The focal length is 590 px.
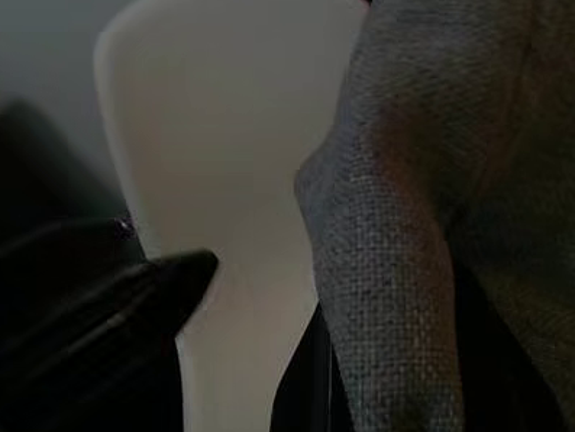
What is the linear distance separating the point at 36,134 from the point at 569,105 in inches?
34.50

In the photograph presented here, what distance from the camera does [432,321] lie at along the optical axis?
2.60 inches

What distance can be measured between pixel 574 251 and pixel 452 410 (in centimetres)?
5.1

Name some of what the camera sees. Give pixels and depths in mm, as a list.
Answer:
- grey fabric (390,280): 67 mm

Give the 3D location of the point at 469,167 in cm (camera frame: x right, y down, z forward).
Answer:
(2.9, -0.8, 9.0)

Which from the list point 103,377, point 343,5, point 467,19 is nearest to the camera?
point 467,19

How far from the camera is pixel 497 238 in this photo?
0.324ft

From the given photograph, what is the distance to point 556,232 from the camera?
9.9 centimetres

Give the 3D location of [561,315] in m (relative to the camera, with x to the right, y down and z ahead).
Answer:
(0.045, 0.016, 0.094)

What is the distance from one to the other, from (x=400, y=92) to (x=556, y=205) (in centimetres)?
3.6

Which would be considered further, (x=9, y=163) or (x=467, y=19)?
(x=9, y=163)

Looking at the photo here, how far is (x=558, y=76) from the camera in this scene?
0.313 ft

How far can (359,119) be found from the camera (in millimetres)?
88

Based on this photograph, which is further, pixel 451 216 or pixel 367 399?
pixel 451 216

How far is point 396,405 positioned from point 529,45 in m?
0.064

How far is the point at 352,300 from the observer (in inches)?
2.69

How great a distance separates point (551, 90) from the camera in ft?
0.312

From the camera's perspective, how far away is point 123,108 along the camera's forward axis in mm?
563
